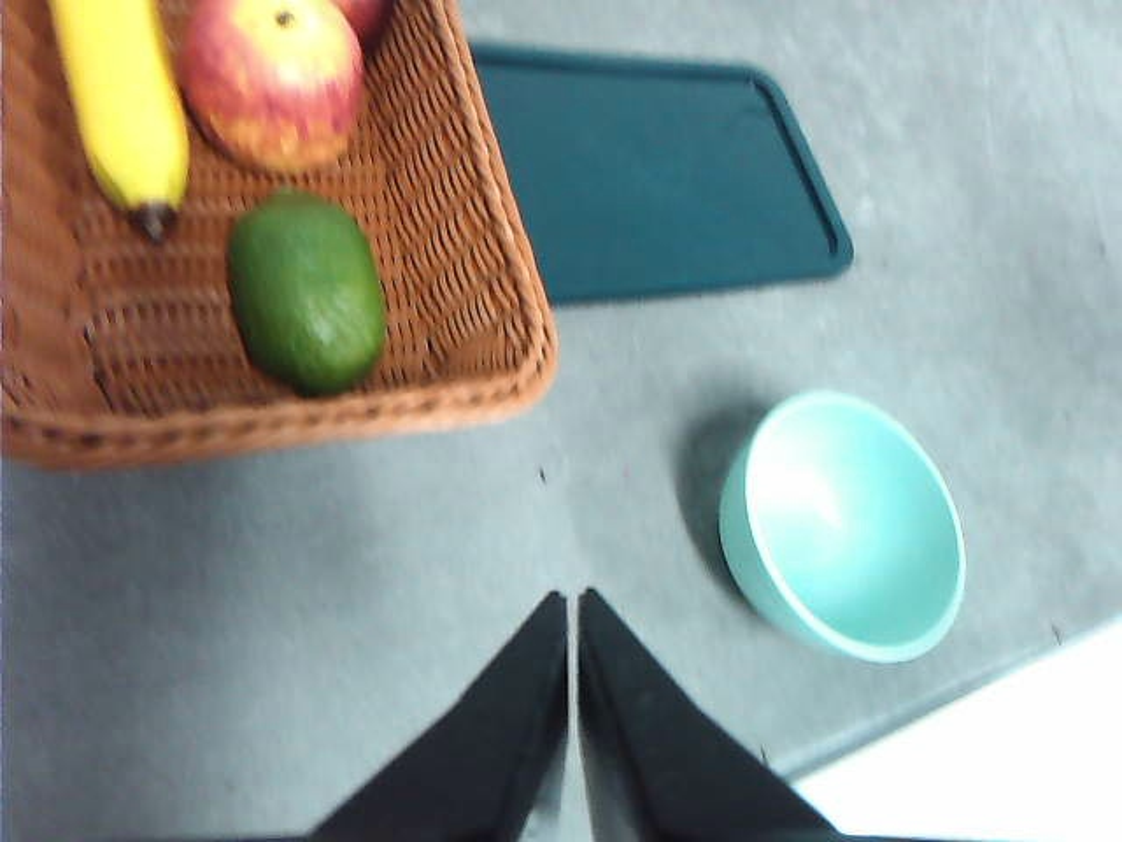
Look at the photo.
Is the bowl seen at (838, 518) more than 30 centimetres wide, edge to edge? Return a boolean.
False
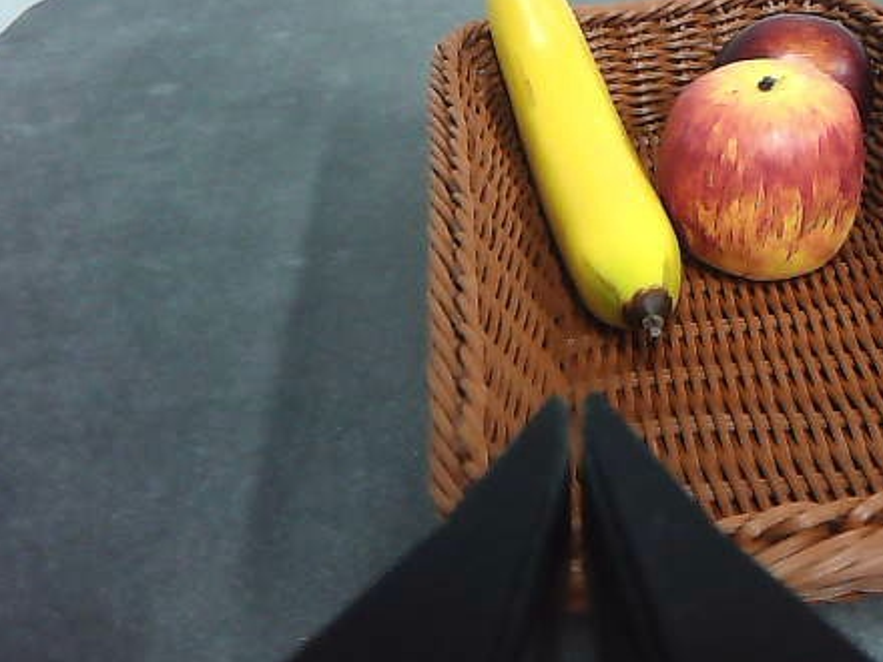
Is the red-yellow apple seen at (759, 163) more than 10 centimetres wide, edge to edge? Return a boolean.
False
